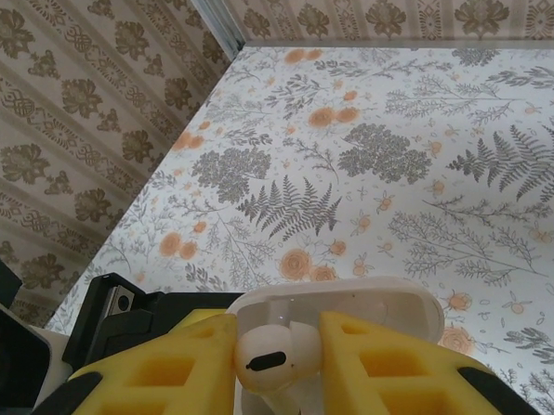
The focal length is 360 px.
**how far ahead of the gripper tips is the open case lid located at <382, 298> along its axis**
7mm

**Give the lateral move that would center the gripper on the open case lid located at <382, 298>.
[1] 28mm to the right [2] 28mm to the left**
[1] 28mm to the right

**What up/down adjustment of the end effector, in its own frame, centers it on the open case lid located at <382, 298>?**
4mm up

